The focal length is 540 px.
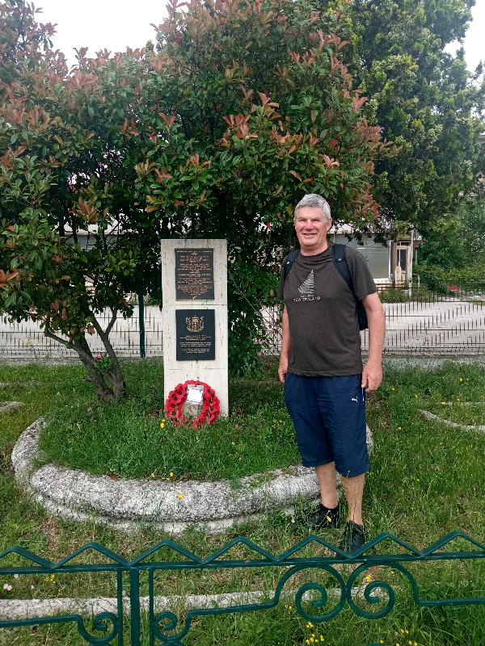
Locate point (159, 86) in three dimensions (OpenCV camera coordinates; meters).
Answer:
(-0.68, -1.95, 4.46)

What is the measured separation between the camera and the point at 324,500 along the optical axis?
3508mm

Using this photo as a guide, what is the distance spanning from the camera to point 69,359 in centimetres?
1006

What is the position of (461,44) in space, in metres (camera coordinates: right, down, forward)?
(5.32, -6.78, 13.12)

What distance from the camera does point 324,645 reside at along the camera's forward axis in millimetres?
2379

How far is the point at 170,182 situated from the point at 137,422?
1.95 meters

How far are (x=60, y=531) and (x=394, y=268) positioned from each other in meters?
25.1

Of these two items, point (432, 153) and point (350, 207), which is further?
point (432, 153)

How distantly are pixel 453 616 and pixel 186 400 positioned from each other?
8.94 feet

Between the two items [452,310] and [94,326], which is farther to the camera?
[452,310]

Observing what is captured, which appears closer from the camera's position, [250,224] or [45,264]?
[45,264]

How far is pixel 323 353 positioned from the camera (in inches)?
122

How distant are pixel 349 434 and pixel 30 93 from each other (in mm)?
3743

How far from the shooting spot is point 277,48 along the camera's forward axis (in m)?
4.73

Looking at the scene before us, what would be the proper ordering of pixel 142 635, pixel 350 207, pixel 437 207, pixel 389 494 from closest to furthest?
1. pixel 142 635
2. pixel 389 494
3. pixel 350 207
4. pixel 437 207

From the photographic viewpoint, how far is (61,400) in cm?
640

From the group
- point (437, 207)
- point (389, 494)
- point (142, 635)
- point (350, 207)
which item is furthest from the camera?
point (437, 207)

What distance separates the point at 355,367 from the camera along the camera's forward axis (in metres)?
3.10

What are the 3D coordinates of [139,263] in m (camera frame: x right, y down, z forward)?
(-1.01, -0.58, 5.30)

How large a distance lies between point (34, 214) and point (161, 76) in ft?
5.09

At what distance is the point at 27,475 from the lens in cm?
412

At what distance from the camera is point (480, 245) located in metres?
27.1

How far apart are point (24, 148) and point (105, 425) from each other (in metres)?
2.31
